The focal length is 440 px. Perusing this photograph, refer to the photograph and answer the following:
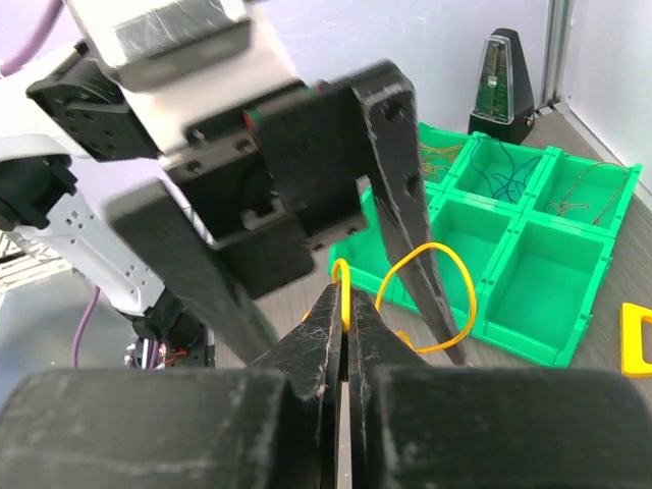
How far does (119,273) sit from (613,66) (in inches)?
30.89

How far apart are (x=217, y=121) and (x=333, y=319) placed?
0.097m

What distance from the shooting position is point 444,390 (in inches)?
1.30

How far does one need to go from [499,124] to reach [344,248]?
34.9 cm

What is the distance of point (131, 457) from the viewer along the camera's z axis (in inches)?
1.24

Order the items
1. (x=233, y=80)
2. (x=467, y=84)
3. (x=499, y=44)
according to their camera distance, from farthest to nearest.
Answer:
(x=467, y=84)
(x=499, y=44)
(x=233, y=80)

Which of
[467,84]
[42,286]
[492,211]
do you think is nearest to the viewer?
[492,211]

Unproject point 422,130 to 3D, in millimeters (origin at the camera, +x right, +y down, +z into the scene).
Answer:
(177, -208, 796)

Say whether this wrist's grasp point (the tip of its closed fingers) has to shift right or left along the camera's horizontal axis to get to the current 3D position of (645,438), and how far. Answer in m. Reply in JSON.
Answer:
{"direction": "right", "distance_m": 0.016}

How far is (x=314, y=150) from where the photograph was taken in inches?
6.98

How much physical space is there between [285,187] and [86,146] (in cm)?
16.7

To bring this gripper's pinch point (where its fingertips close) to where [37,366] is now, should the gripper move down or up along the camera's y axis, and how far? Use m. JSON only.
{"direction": "down", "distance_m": 0.197}

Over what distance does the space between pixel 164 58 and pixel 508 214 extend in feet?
1.838

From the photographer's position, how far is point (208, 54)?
15.1cm

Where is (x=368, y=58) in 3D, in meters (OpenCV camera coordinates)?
(0.074, -0.323, 0.762)

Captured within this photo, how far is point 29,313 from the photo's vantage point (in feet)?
2.938

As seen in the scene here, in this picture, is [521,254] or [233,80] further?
[521,254]

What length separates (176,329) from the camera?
691 mm

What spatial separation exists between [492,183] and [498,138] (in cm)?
9.0

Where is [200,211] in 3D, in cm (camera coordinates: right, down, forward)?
(-5.2, -1.4, 18.6)

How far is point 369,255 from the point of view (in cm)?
73.4

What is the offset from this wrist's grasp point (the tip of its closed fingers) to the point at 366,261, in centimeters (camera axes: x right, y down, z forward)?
(6.1, 1.0, 57.9)

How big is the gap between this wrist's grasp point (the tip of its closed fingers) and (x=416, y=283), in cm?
5.7

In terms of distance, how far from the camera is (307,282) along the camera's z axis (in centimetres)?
74.2

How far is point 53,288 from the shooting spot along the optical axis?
3.019 ft

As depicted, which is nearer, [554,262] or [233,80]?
[233,80]
